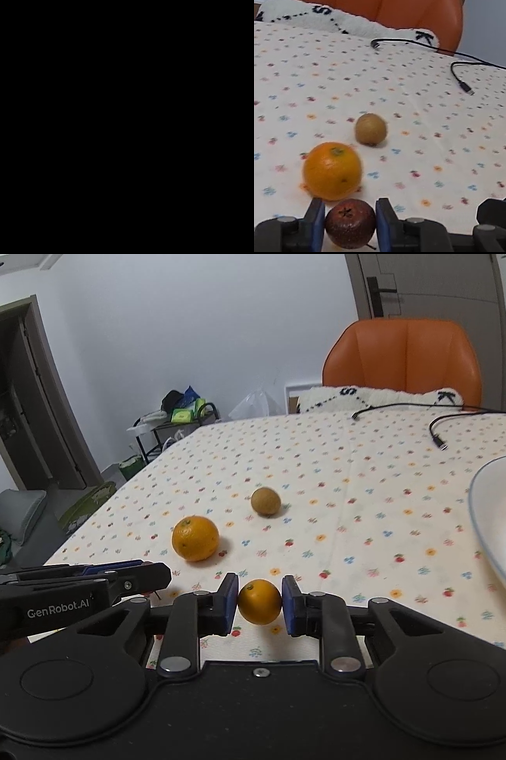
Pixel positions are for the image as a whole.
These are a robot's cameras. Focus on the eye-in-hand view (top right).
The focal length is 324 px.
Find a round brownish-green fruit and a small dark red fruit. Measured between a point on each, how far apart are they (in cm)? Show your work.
Round brownish-green fruit: pixel (370, 128), depth ≈ 26.6 cm
Small dark red fruit: pixel (349, 223), depth ≈ 13.7 cm
Gap in the image plane ≈ 4.4 cm
Depth gap = 26.6 − 13.7 = 12.9 cm
Distance = √(gap in the image plane² + depth gap²) = √(4.4² + 12.9²) = 13.6 cm
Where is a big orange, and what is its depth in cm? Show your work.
Location: (333, 171)
Edge pixels: (301, 172), (362, 172)
Apparent size = 362 − 301 = 61 px
Physical size ≈ 3.8 cm
Distance from the camera = focal length × physical size / apparent size = 324 × 3.8 / 61 = 20.2 cm
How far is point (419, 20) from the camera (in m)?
0.856
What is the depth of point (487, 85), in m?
0.495
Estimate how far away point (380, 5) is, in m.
0.890
